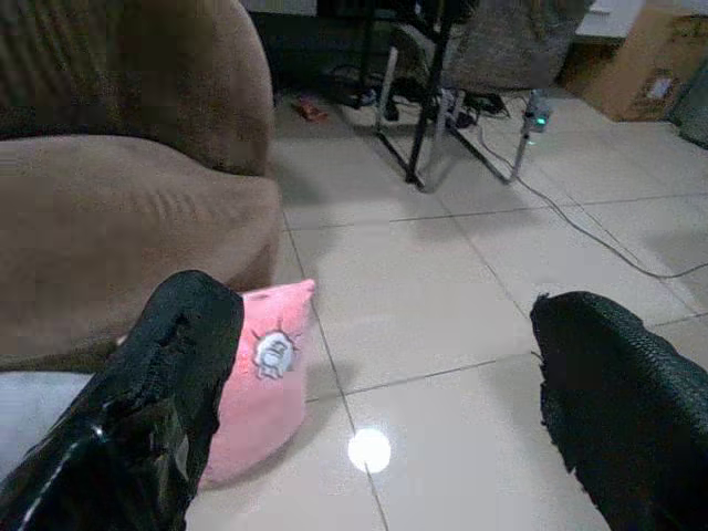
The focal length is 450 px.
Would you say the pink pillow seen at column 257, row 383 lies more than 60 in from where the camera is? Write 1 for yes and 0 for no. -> 0
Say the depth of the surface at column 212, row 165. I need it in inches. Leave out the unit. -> 33.2
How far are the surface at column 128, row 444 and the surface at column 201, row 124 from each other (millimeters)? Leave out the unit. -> 804
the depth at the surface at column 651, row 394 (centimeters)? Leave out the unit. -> 6.9
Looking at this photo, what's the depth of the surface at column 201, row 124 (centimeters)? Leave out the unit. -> 80.2
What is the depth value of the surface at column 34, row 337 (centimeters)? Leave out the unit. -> 53.5
